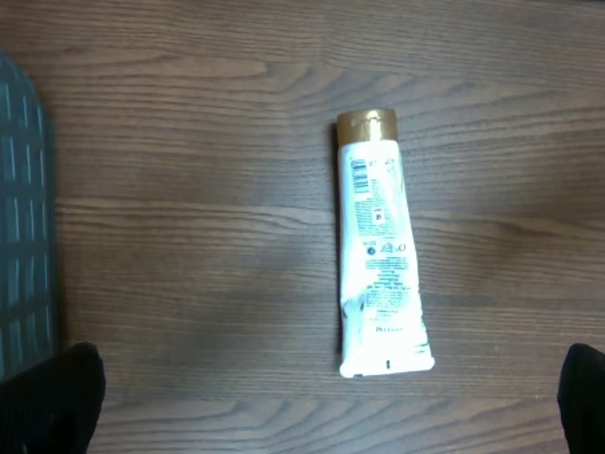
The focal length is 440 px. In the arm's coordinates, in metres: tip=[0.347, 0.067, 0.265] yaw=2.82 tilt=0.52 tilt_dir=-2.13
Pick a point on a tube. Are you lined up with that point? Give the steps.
Tube: at (386, 344)
Going straight down, the gripper lands at: (280, 269)
Offset right in the picture ≈ 0.082 m
Offset up in the picture ≈ -0.056 m
Picture right, in the arm's axes = (cos(yaw), sin(yaw)) = (cos(2.82), sin(2.82)) = (-0.949, 0.316)
Picture up, in the arm's axes = (-sin(yaw), cos(yaw)) = (-0.316, -0.949)
Move = offset right * picture right + offset up * picture up = 0.082 * (-0.949, 0.316) + (-0.056) * (-0.316, -0.949) = (-0.060, 0.079) m
New position = tip + move = (0.347, 0.067) + (-0.060, 0.079) = (0.287, 0.146) m
Length of the move = sqrt((-0.060)^2 + 0.079^2) = 0.099 m
Lined up (within 0.02 m)? 0.099 >= 0.02, so no
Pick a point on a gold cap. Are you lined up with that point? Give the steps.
Gold cap: at (368, 125)
Going straight down, the gripper lands at: (280, 269)
Offset right in the picture ≈ 0.064 m
Offset up in the picture ≈ 0.113 m
Picture right, in the arm's axes = (cos(yaw), sin(yaw)) = (cos(2.82), sin(2.82)) = (-0.949, 0.316)
Picture up, in the arm's axes = (-sin(yaw), cos(yaw)) = (-0.316, -0.949)
Move = offset right * picture right + offset up * picture up = 0.064 * (-0.949, 0.316) + 0.113 * (-0.316, -0.949) = (-0.096, -0.087) m
New position = tip + move = (0.347, 0.067) + (-0.096, -0.087) = (0.251, -0.020) m
Length of the move = sqrt((-0.096)^2 + (-0.087)^2) = 0.130 m
Lined up (within 0.02 m)? 0.130 >= 0.02, so no
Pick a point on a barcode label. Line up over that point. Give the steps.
Barcode label: at (359, 166)
Going straight down, the gripper lands at: (280, 269)
Offset right in the picture ≈ 0.057 m
Offset up in the picture ≈ 0.081 m
Picture right, in the arm's axes = (cos(yaw), sin(yaw)) = (cos(2.82), sin(2.82)) = (-0.949, 0.316)
Picture up, in the arm's axes = (-sin(yaw), cos(yaw)) = (-0.316, -0.949)
Move = offset right * picture right + offset up * picture up = 0.057 * (-0.949, 0.316) + 0.081 * (-0.316, -0.949) = (-0.080, -0.059) m
New position = tip + move = (0.347, 0.067) + (-0.080, -0.059) = (0.267, 0.008) m
Length of the move = sqrt((-0.080)^2 + (-0.059)^2) = 0.099 m
Lined up to begin with (within 0.02 m)? 0.099 >= 0.02, so no
